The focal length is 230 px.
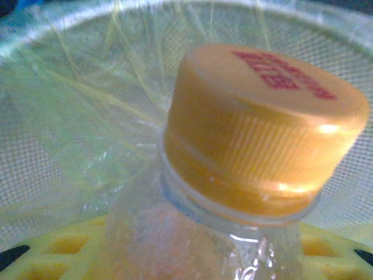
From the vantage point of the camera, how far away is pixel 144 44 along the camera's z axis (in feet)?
0.468

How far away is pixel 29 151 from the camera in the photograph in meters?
0.136

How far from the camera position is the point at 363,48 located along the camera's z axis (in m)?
0.120

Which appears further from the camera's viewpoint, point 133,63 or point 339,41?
point 133,63

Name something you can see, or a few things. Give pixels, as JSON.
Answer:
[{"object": "bottle", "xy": [256, 146]}]

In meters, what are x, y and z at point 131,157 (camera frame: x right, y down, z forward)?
(-0.063, 0.021, 0.263)

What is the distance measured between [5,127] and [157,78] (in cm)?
10.0

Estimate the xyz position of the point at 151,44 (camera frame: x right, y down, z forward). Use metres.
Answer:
(-0.022, -0.061, 0.144)

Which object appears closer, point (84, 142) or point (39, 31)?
point (39, 31)

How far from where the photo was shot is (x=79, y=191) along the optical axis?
0.656 ft

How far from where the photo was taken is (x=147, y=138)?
0.812 feet

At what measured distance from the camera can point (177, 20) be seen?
0.134 metres

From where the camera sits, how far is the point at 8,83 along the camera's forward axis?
0.107 meters

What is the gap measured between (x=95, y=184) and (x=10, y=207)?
0.319 ft

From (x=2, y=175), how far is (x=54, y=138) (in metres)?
0.037

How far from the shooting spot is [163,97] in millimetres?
194

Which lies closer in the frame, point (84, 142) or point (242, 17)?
point (242, 17)

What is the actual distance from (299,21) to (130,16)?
0.312 feet
